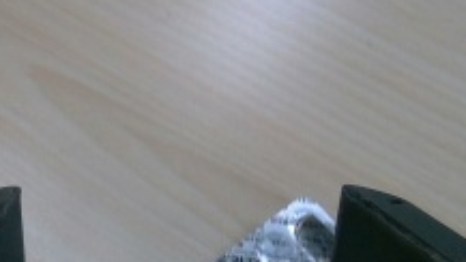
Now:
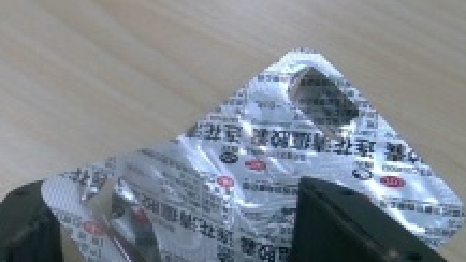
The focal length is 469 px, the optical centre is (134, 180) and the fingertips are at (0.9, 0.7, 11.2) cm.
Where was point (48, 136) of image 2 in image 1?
[109, 259]
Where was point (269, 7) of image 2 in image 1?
[278, 145]
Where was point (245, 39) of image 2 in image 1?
[260, 174]
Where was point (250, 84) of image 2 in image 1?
[265, 225]
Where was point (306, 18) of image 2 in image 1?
[307, 156]
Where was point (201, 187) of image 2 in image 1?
out of view
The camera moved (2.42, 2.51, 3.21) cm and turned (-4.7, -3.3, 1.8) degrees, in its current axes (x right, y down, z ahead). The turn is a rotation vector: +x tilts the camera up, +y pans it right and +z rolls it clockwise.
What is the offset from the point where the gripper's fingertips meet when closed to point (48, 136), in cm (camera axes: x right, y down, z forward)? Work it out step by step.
Match in image 1: (109, 259)
Lens distortion: small
Without the rotation = (109, 259) rotated by (4.7, 3.3, -1.8) degrees = (138, 220)
Disparity in x = 138 - 48 = 90 px
Pixels from centre = 138 - 134 = 4 px
Depth = (focal length · move right - pixels from centre · move ahead) / disparity = (469 · 2.42 - 4 · 3.21) / 90 = (1134.98 - 12.84) / 90 = 1122.14 / 90 = 12.5 cm
Right of the camera = (x - centre x) · depth / focal length = (48 - 134) · 12.5 / 469 = -2.3 cm
Down from the camera = (y - centre y) · depth / focal length = (136 - 180) · 12.5 / 469 = -1.2 cm
Offset = (right, down, depth) - fingertips = (-2.3, -1.2, 12.5) - (0.9, 0.7, 11.2) = (-3.2, -1.9, 1.3) cm
Between the fingers? no
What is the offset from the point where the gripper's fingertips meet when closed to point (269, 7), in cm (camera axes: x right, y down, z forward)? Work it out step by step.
Match in image 1: (278, 145)
Lens distortion: small
Without the rotation = (278, 145) rotated by (4.7, 3.3, -1.8) degrees = (308, 100)
Disparity in y = 100 - 7 = 93 px
Pixels from centre = 100 - 180 = -80 px
Depth = (focal length · move down - pixels from centre · move ahead) / disparity = (469 · 2.51 - (-80) · 3.21) / 93 = (1177.19 - (-256.8)) / 93 = 1433.99 / 93 = 15.4 cm
Right of the camera = (x - centre x) · depth / focal length = (269 - 134) · 15.4 / 469 = 4.4 cm
Down from the camera = (y - centre y) · depth / focal length = (7 - 180) · 15.4 / 469 = -5.7 cm
Offset = (right, down, depth) - fingertips = (4.4, -5.7, 15.4) - (0.9, 0.7, 11.2) = (3.5, -6.4, 4.2) cm
Between the fingers? no
